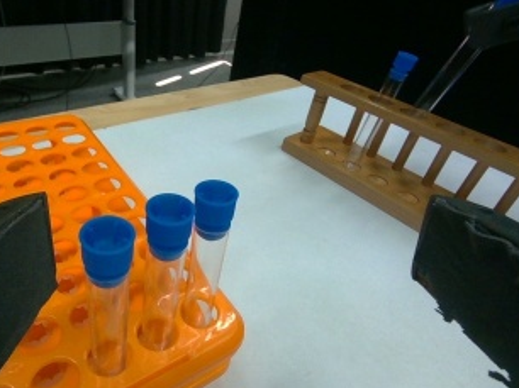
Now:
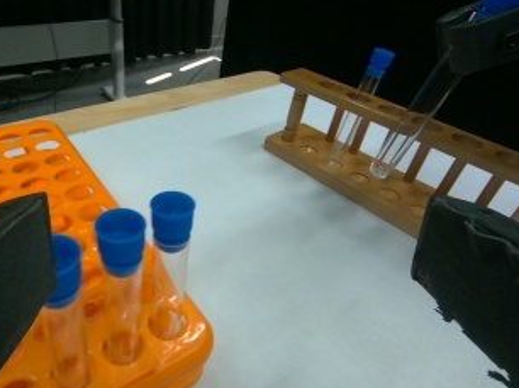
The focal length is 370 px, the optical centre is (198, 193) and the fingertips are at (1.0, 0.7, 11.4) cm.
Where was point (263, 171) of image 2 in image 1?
[283, 172]
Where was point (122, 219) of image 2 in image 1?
[172, 203]
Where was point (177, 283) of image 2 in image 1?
[211, 273]
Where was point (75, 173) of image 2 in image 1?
[100, 166]
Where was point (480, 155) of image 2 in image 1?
[503, 158]
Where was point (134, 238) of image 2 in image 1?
[184, 221]
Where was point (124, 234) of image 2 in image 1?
[174, 218]
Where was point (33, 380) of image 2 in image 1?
[71, 361]
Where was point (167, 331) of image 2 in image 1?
[197, 320]
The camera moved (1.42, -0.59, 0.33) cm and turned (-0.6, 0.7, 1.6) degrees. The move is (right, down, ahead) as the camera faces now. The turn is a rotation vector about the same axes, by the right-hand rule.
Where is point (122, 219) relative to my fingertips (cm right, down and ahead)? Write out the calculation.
Same point in image 1: (172, 203)
Lens distortion: small
Without the rotation = (172, 203) rotated by (0.6, -0.7, -1.6) degrees = (168, 200)
Disparity in x = 168 - 122 = 46 px
Pixels from centre = 168 - 198 = -30 px
Depth = (focal length × move right - pixels from centre × move ahead) / disparity = (370 × 1.42 - (-30) × 0.33) / 46 = (525.4 - (-9.9)) / 46 = 535.3 / 46 = 11.6 cm
Right of the camera = (x - centre x) × depth / focal length = (122 - 198) × 11.6 / 370 = -2.4 cm
Down from the camera = (y - centre y) × depth / focal length = (219 - 193) × 11.6 / 370 = 0.8 cm
Offset = (right, down, depth) - fingertips = (-2.4, 0.8, 11.6) - (1.0, 0.7, 11.4) = (-3.4, 0.1, 0.2) cm
Would closing now pinch that exact spot? maybe
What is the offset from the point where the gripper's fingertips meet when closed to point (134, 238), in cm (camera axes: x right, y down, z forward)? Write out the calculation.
Same point in image 1: (184, 221)
Lens distortion: small
Without the rotation = (184, 221) rotated by (0.6, -0.7, -1.6) degrees = (180, 218)
Disparity in x = 180 - 134 = 46 px
Pixels from centre = 180 - 198 = -18 px
Depth = (focal length × move right - pixels from centre × move ahead) / disparity = (370 × 1.42 - (-18) × 0.33) / 46 = (525.4 - (-5.94)) / 46 = 531.34 / 46 = 11.6 cm
Right of the camera = (x - centre x) × depth / focal length = (134 - 198) × 11.6 / 370 = -2.0 cm
Down from the camera = (y - centre y) × depth / focal length = (238 - 193) × 11.6 / 370 = 1.4 cm
Offset = (right, down, depth) - fingertips = (-2.0, 1.4, 11.6) - (1.0, 0.7, 11.4) = (-3.0, 0.7, 0.2) cm
Would closing now pinch that exact spot? maybe
